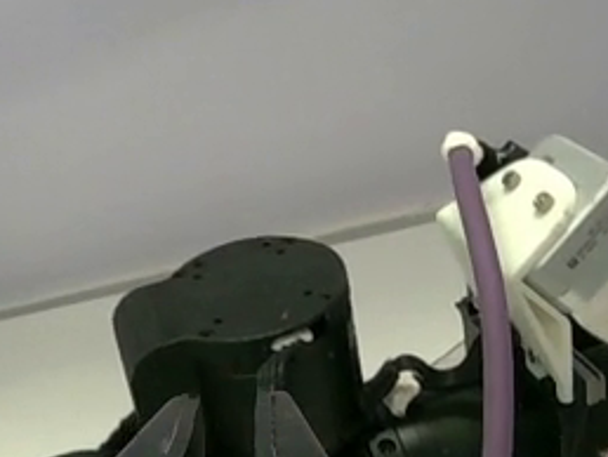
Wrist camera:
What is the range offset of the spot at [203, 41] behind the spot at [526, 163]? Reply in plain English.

Relative to the spot at [526, 163], the spot at [203, 41] is further back by 46.3 cm.

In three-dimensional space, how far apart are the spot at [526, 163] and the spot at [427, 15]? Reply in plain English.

The 3D distance between the spot at [526, 163] and the spot at [427, 15] comes to 42.6 cm.

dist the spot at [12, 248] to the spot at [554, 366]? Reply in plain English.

As the crow flies, the spot at [12, 248] to the spot at [554, 366] is 78.5 cm.

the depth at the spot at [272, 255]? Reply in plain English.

The picture puts the spot at [272, 255] at a depth of 28.0 cm.

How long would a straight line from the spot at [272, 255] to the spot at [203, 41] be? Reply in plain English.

The spot at [272, 255] and the spot at [203, 41] sit about 49.2 cm from each other.

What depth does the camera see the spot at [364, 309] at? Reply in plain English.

Relative to the camera, the spot at [364, 309] sits at a depth of 71.1 cm.

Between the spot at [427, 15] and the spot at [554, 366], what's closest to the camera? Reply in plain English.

Of the spot at [427, 15] and the spot at [554, 366], the shallower in depth is the spot at [554, 366].

